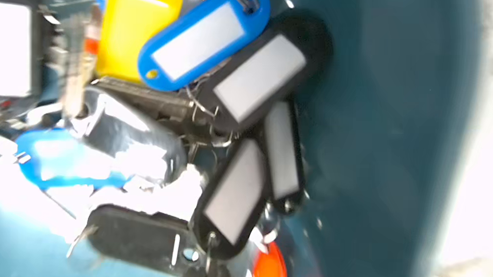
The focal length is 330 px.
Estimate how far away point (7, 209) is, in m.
0.13
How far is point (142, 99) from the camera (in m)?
0.12
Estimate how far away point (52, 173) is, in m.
0.12
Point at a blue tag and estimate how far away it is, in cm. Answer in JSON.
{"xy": [216, 29], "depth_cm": 10.8}
